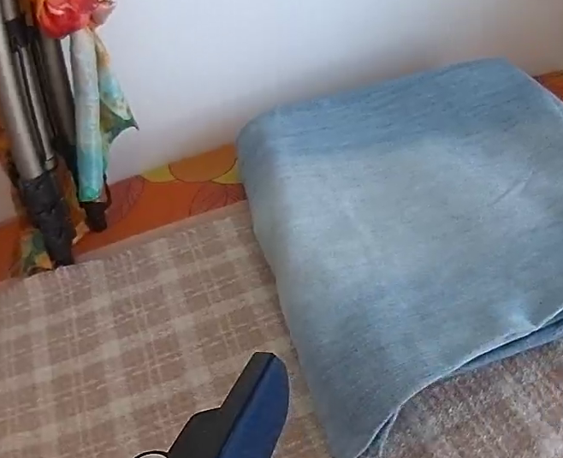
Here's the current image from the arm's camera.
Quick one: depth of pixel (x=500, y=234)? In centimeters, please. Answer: approximately 27.3 cm
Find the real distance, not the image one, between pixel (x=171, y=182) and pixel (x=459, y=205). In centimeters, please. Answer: approximately 23.0 cm
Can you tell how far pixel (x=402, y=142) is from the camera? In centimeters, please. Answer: approximately 35.2 cm
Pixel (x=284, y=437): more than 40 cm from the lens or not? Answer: no
